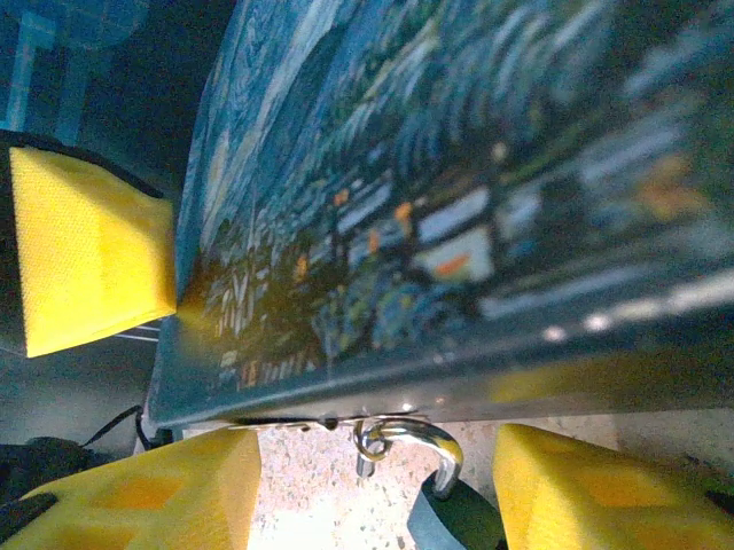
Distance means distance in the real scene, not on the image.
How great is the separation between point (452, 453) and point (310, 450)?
132 millimetres

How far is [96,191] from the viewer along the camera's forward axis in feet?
0.37

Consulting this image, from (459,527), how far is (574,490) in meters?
0.04

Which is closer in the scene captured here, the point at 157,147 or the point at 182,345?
the point at 182,345

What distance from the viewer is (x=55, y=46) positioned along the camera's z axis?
0.56 metres

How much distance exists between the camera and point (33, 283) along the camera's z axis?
119 mm

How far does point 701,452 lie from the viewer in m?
0.08

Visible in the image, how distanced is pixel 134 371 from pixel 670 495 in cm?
79.1

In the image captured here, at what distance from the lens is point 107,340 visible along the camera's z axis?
2.255 feet

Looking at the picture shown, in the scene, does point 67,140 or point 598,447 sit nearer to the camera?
point 598,447

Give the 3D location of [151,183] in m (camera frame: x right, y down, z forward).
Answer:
(-0.316, -0.140, 0.650)

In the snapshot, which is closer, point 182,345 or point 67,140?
point 182,345

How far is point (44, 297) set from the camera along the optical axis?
11.8 cm

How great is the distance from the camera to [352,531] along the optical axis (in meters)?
0.16

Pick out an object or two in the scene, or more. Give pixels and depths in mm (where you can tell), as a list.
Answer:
- padlock [460, 526]: 96 mm
- small metal clasp [367, 440]

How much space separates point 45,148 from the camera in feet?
0.41

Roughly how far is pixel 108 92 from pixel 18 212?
58.7cm

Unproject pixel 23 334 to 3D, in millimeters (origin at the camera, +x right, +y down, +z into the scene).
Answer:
(-97, 15, 124)
